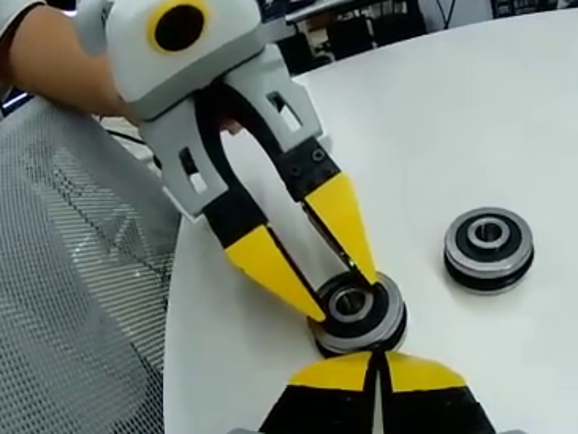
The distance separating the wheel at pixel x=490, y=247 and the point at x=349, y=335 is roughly 0.070 m.
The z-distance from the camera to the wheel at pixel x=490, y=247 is 0.123 m.
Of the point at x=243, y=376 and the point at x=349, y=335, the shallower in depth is the point at x=349, y=335.
